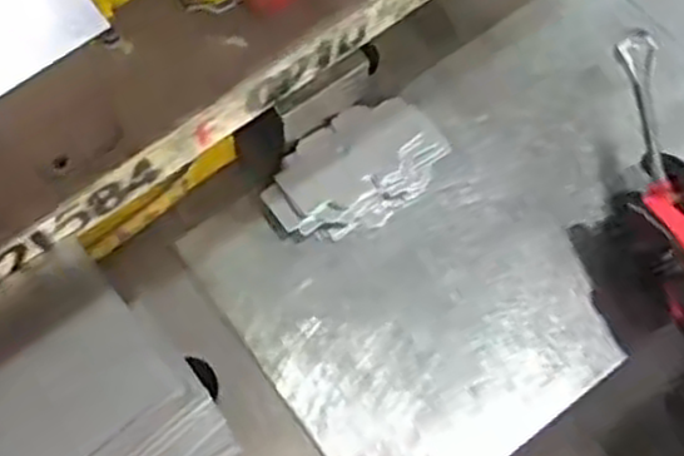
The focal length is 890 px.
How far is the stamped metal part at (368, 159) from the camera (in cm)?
65.7
